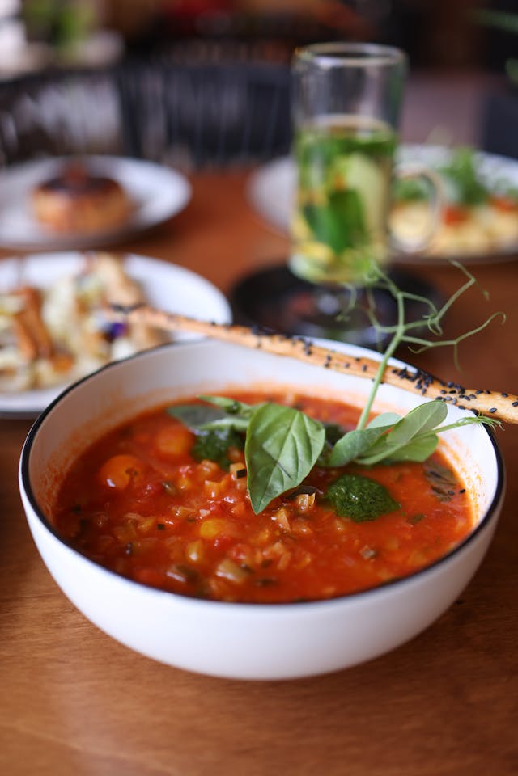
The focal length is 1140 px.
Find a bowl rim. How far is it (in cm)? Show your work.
Position in the image: (249, 605)
Endpoints: (19, 468), (468, 545)
Apparent span = sqrt((468 - 19)^2 + (545 - 468)^2) = 456 px
Real span ≈ 15.6 cm
Distance from the camera = focal length * real span / apparent span = 1140 * 15.6 / 456 = 39.0 cm
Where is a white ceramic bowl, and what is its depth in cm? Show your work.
Position in the image: (233, 622)
Endpoints: (23, 457), (456, 596)
Apparent span = sqrt((456 - 23)^2 + (596 - 457)^2) = 455 px
Real span ≈ 15.6 cm
Distance from the camera = focal length * real span / apparent span = 1140 * 15.6 / 455 = 39.1 cm
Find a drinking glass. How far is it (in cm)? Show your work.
Position in the image: (349, 162)
Endpoints: (346, 283), (349, 43)
Apparent span = sqrt((349 - 346)^2 + (283 - 43)^2) = 240 px
Real span ≈ 14.3 cm
Distance from the camera = focal length * real span / apparent span = 1140 * 14.3 / 240 = 67.9 cm
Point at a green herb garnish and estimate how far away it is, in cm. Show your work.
Position in the image: (321, 444)
Endpoints: (197, 456), (496, 315)
Apparent span = sqrt((496 - 197)^2 + (456 - 315)^2) = 331 px
Real span ≈ 13.1 cm
Distance from the camera = focal length * real span / apparent span = 1140 * 13.1 / 331 = 45.1 cm
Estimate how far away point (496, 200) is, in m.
0.885
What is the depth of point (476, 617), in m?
0.447
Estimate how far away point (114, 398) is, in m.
0.503
